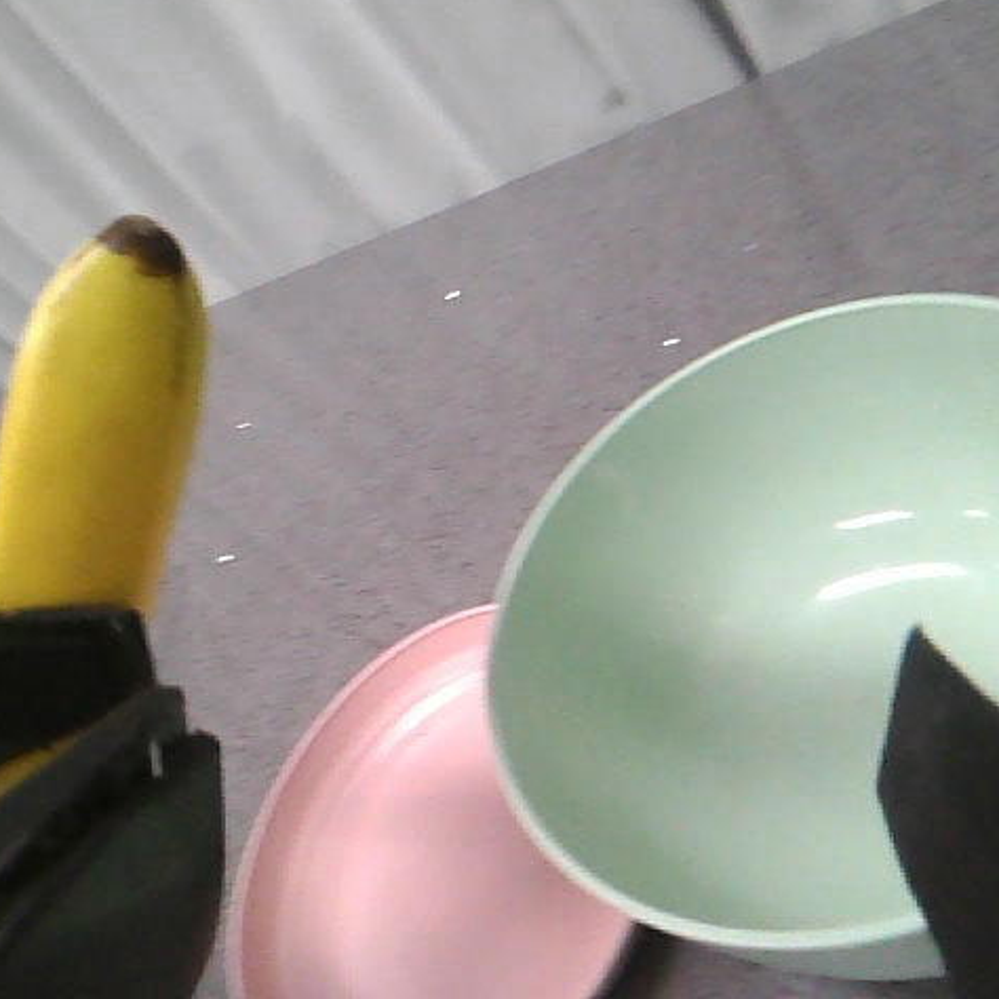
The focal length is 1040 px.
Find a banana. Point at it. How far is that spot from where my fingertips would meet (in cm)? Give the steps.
Where the fingertips would meet: at (548, 753), depth ≈ 11.7 cm
Banana: at (95, 435), depth ≈ 18.0 cm
Forward = object depth - fingertip depth = 18.0 - 11.7 = 6.3 cm
Right of the fingertips ≈ -7.7 cm
Down from the fingertips ≈ -3.8 cm
Total distance = √(forward² + right² + down²) = √(6.3² + (-7.7)² + (-3.8)²) = 10.6 cm
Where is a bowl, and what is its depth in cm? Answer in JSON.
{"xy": [962, 466], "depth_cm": 33.6}
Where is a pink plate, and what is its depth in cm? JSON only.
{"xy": [395, 882], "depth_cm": 41.2}
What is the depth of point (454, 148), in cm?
82.3
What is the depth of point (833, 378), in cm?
34.2
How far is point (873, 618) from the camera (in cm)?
35.3
